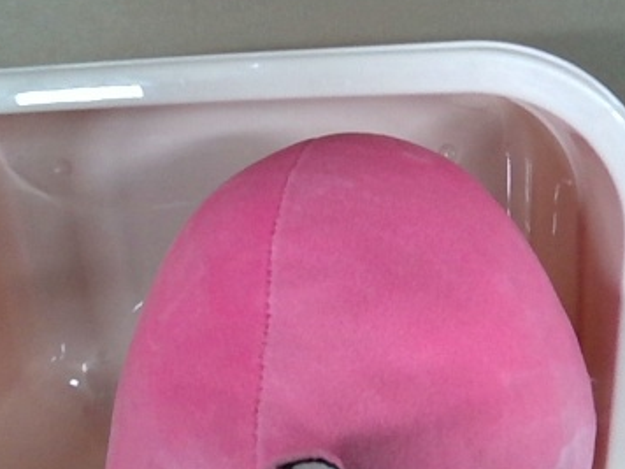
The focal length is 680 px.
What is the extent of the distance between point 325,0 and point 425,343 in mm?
198

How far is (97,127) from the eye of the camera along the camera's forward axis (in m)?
0.357

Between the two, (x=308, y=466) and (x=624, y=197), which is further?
(x=624, y=197)

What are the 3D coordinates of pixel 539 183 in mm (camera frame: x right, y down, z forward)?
(112, -25, 327)

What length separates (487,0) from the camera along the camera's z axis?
0.307m

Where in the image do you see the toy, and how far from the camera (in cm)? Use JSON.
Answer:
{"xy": [357, 331], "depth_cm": 17.8}

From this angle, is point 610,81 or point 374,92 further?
point 610,81

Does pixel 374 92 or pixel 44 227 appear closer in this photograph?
pixel 374 92

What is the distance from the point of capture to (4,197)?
372 mm

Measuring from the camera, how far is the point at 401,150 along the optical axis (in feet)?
0.730

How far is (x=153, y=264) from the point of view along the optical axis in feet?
1.242

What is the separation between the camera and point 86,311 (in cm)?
39.3

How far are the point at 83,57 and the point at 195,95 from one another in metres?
0.175

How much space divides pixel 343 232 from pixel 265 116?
161 millimetres

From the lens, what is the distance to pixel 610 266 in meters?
0.203

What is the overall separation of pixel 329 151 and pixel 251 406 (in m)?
0.087

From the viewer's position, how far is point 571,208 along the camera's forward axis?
12.64 inches

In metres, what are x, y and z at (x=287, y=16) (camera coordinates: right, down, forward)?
(-0.011, -0.102, 0.325)
